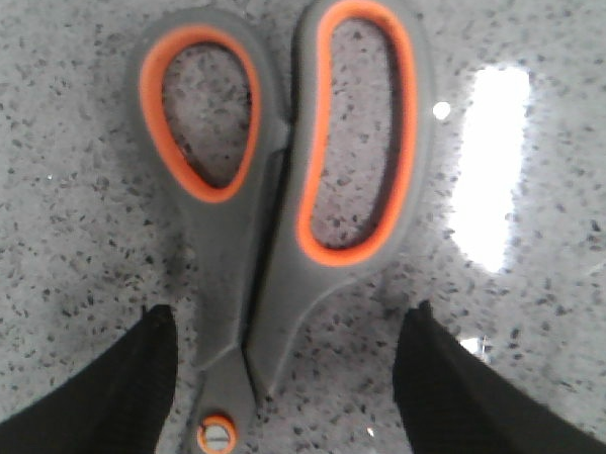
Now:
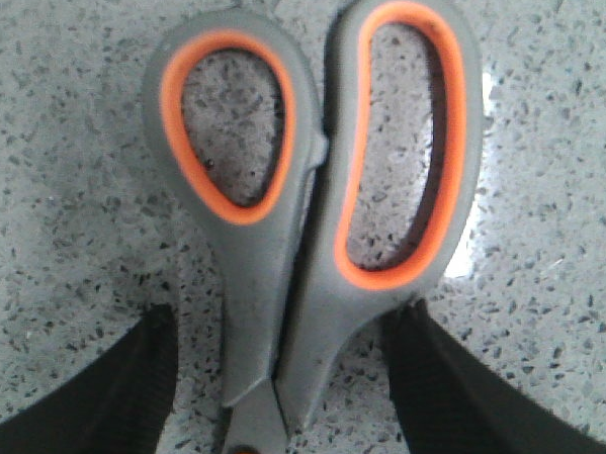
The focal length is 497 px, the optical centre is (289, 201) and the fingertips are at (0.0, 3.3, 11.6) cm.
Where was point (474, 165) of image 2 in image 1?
[426, 151]
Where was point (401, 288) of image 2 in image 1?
[358, 265]
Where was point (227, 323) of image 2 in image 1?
[200, 293]
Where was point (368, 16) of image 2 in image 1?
[327, 12]
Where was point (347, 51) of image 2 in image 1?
[308, 43]
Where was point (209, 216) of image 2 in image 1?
[184, 195]
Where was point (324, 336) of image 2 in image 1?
[288, 308]
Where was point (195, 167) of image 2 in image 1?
[172, 149]
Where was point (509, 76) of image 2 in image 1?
[464, 68]
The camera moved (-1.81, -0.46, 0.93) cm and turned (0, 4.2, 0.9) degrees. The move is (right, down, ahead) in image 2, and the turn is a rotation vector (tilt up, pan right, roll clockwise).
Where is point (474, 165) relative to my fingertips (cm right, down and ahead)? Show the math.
Same point in image 1: (426, 151)
Lens distortion: small
Corrected for the turn = (426, 151) rotated by (0, -4.2, -0.9) degrees = (387, 150)
Disparity in x = 387 − 474 = -87 px
Pixels from centre = 387 − 289 = 98 px
Depth = (focal length × move right − pixels from centre × move ahead) / disparity = (497 × (-1.81) − 98 × 0.93) / (-87) = (-899.57 − 91.14) / (-87) = -990.71 / (-87) = 11.4 cm
Right of the camera = (x − centre x) × depth / focal length = (474 − 289) × 11.4 / 497 = 4.2 cm
Down from the camera = (y − centre y) × depth / focal length = (165 − 201) × 11.4 / 497 = -0.8 cm
From the fingertips = (right, down, depth) − fingertips = (4.2, -0.8, 11.4) − (0.0, 3.3, 11.6) = (4.2, -4.1, -0.2) cm
Between the fingers? no
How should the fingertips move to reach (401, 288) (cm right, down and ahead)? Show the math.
Same point in image 1: (358, 265)
Lens distortion: small
Corrected for the turn = (358, 265) rotated by (0, -4.2, -0.9) degrees = (322, 264)
Disparity in x = 322 − 401 = -79 px
Pixels from centre = 322 − 289 = 33 px
Depth = (focal length × move right − pixels from centre × move ahead) / disparity = (497 × (-1.81) − 33 × 0.93) / (-79) = (-899.57 − 30.69) / (-79) = -930.26 / (-79) = 11.8 cm
Right of the camera = (x − centre x) × depth / focal length = (401 − 289) × 11.8 / 497 = 2.7 cm
Down from the camera = (y − centre y) × depth / focal length = (288 − 201) × 11.8 / 497 = 2.1 cm
From the fingertips = (right, down, depth) − fingertips = (2.7, 2.1, 11.8) − (0.0, 3.3, 11.6) = (2.7, -1.2, 0.2) cm
Between the fingers? maybe
